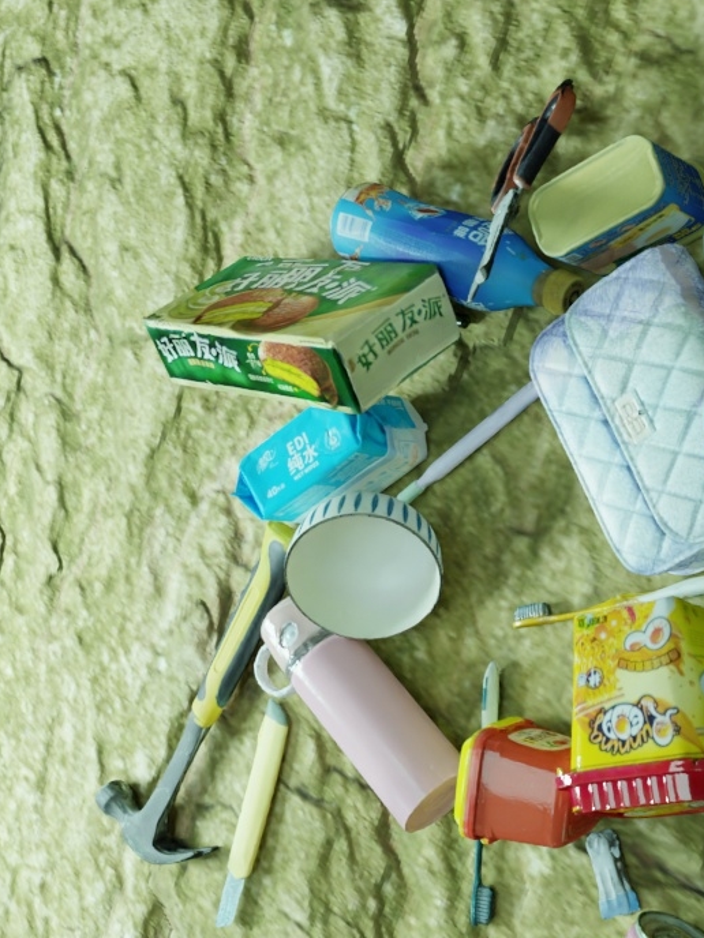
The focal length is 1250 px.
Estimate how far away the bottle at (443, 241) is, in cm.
91.5
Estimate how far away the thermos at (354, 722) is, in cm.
94.5
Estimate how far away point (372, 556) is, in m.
0.903
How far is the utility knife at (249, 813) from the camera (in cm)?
103.0
